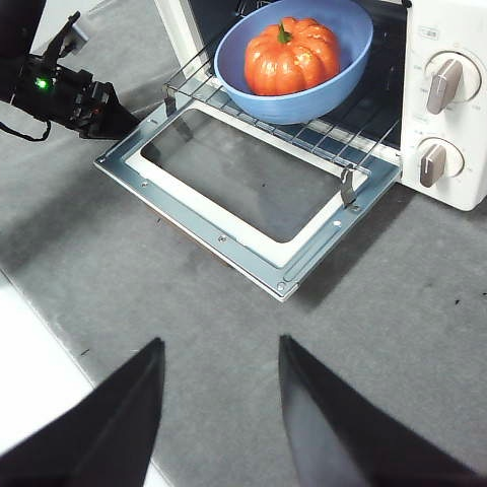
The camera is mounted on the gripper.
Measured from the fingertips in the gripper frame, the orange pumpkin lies 2.4 inches to the right, 3.1 inches up and 11.8 inches forward.
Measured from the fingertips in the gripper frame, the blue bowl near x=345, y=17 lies 4.2 inches to the right, 4.3 inches up and 13.1 inches forward.
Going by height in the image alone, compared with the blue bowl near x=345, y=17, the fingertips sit lower.
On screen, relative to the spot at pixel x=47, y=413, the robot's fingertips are higher.
